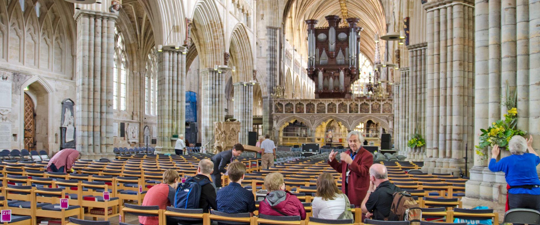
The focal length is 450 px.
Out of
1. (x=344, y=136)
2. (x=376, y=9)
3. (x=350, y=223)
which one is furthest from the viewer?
(x=376, y=9)

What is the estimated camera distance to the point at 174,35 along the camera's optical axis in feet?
75.3

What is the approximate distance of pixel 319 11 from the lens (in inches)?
2232

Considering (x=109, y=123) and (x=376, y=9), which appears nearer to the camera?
(x=109, y=123)

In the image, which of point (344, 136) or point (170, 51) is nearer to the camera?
point (170, 51)

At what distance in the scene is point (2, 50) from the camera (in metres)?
22.0

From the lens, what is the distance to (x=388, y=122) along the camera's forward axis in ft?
120

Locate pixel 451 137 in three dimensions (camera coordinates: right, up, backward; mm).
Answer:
(5043, -707, -12550)

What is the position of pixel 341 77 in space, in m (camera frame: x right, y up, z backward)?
(6.60, 3.19, -41.47)

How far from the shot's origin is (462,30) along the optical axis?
1240 cm

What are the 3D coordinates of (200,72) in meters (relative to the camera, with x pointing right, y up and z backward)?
(-4.60, 2.68, -29.90)

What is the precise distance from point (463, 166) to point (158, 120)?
50.6 feet

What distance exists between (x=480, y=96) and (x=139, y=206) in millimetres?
6664

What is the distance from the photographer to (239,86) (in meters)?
35.1

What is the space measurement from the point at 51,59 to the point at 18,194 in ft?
67.8

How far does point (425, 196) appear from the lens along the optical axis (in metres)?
6.71

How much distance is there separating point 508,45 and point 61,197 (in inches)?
297

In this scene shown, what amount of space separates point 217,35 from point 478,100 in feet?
72.6

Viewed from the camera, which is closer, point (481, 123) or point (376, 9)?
point (481, 123)

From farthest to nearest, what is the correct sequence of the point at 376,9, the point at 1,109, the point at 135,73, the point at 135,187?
the point at 376,9, the point at 135,73, the point at 1,109, the point at 135,187

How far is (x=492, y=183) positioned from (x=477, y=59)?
2.43m

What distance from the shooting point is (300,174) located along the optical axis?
9.21 meters

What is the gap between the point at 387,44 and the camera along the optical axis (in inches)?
1577
